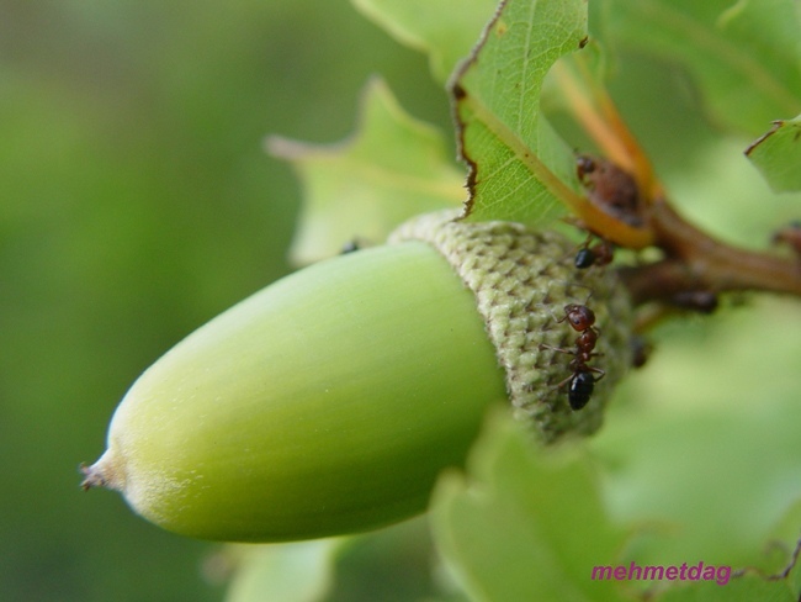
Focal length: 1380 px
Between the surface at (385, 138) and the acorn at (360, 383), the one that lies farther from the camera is the surface at (385, 138).
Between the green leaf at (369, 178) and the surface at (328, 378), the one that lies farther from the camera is the green leaf at (369, 178).
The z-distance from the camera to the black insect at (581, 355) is 6.3 centimeters.
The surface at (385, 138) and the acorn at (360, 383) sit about 2.6 centimeters from each other.
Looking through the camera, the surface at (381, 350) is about 6.0 centimeters away.
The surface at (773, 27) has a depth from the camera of 6.6 centimeters.
